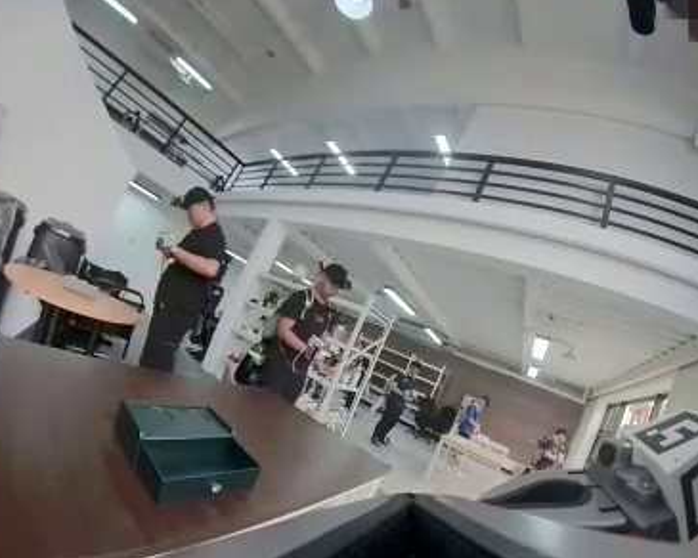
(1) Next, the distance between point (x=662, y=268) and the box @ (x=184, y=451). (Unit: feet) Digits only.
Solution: 9.3
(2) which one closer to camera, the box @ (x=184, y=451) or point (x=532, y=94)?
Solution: box @ (x=184, y=451)
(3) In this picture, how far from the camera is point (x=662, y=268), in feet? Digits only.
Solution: 4.6
